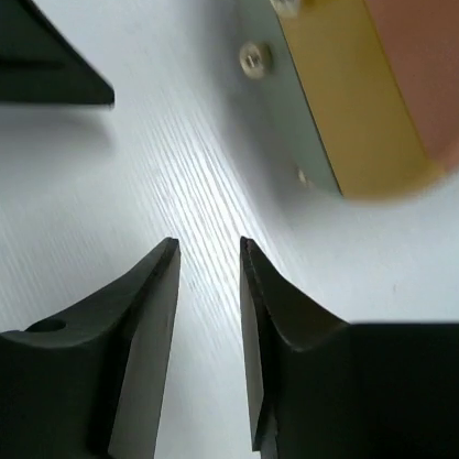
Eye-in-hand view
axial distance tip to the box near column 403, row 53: 77 mm
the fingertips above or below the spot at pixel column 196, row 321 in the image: above
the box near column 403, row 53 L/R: right
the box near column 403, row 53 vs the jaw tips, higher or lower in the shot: higher
